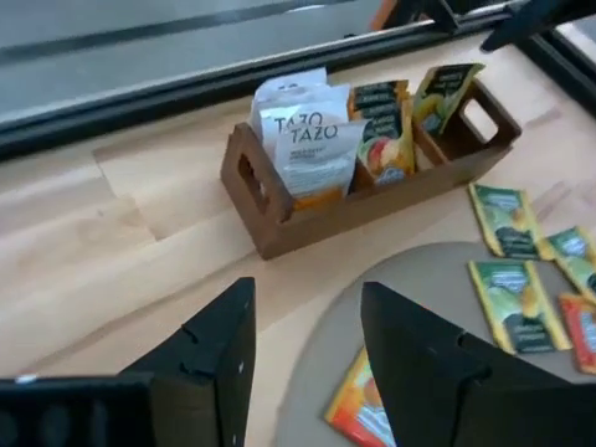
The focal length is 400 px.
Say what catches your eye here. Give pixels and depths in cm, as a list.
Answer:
- wooden box (370,189): 29.0 cm

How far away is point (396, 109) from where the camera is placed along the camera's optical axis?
1.042 ft

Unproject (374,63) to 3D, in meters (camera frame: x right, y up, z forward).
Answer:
(0.082, 0.174, 0.443)

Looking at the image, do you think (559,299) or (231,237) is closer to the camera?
(231,237)

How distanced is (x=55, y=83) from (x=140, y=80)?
0.287 m

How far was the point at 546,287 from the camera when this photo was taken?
13.98 inches

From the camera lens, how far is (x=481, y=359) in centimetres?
6.7

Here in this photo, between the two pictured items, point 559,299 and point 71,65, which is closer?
point 559,299

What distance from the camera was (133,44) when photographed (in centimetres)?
155.0

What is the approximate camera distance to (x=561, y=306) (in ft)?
1.140

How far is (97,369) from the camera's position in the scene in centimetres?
21.9

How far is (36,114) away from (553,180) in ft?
1.583

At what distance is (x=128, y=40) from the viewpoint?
1553mm

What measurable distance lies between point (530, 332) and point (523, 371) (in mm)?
306

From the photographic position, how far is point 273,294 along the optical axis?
0.275m

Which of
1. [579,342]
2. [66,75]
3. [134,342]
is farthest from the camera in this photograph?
[66,75]

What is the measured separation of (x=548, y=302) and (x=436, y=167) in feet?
0.506

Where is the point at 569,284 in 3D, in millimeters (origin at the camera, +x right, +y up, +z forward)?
(239, -54, 365)
